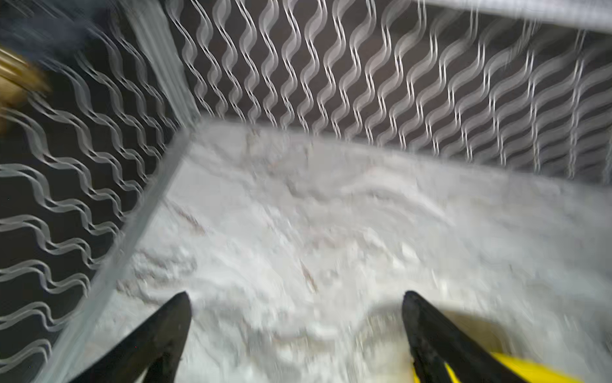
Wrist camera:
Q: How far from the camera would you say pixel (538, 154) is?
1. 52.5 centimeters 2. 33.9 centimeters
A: 1
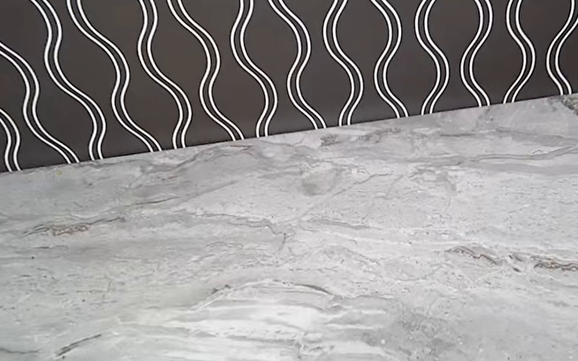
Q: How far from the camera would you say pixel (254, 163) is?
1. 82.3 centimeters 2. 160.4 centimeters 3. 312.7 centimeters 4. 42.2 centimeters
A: 4
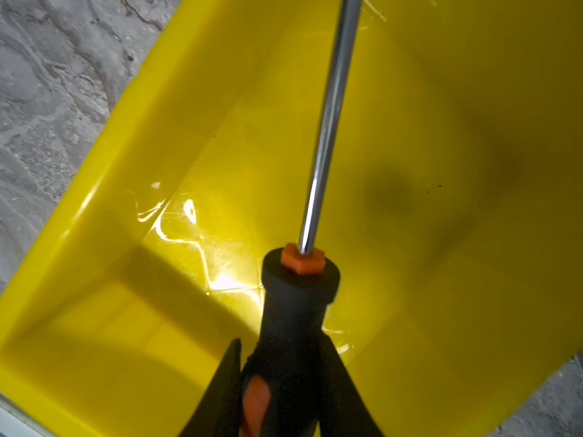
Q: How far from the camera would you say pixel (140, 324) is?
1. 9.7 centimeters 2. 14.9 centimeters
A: 2
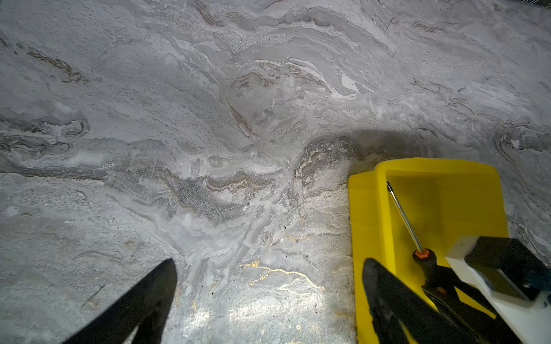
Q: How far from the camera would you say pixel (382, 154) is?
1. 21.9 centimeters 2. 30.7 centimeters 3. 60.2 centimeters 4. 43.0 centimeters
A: 2
